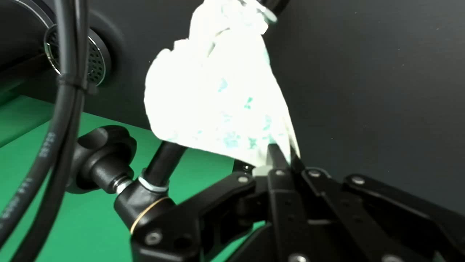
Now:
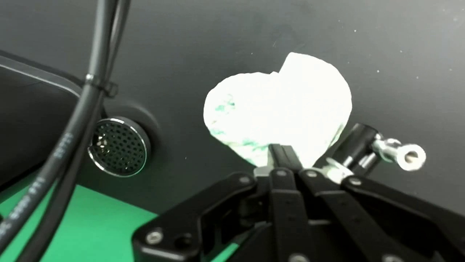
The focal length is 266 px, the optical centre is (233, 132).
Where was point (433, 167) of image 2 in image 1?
[422, 27]
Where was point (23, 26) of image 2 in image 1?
out of view
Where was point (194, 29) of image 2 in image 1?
out of view
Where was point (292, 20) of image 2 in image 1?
out of view
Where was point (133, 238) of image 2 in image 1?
on the gripper
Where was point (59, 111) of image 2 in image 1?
[4, 21]
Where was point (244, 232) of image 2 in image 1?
on the gripper
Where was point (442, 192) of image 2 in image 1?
[434, 59]
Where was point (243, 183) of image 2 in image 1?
on the gripper
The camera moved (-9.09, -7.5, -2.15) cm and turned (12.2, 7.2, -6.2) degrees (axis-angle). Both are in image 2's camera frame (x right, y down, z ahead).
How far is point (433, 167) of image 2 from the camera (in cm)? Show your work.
Same point in image 1: (422, 27)
Lens distortion: small
Without the rotation = (422, 27) rotated by (-12.2, -7.2, 6.2) degrees = (374, 110)
Parallax in x = 374 - 433 = -59 px
Pixels from centre = 374 - 233 = 141 px
Depth = (focal length · move right - pixels from centre · move ahead) / parallax = (266 · (-9.09) - 141 · (-2.15)) / (-59) = (-2417.94 - (-303.15)) / (-59) = -2114.79 / (-59) = 35.8 cm
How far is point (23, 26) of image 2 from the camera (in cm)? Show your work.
Same point in image 1: out of view, so can't triangulate
Depth ≈ 35.9 cm
